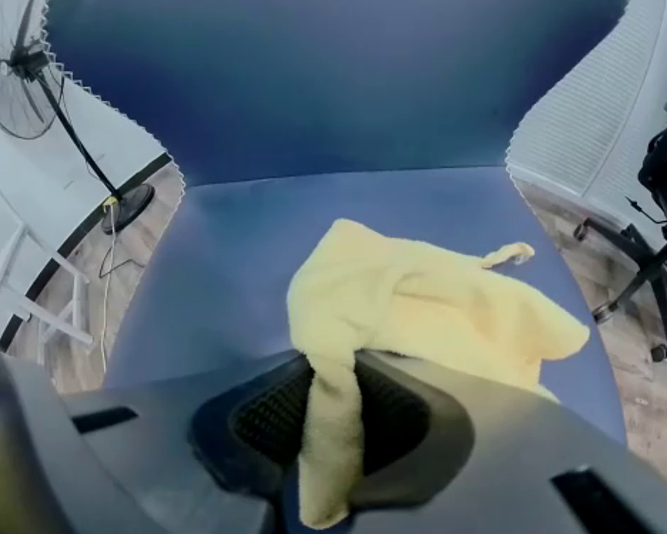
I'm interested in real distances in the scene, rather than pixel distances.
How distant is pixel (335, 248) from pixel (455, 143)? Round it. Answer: 15 cm
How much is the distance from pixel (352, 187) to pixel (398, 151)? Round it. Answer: 5 cm
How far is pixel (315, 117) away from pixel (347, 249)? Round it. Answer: 11 cm
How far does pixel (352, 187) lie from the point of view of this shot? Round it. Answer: 19 cm
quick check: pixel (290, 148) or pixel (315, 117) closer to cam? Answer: Pixel (315, 117)
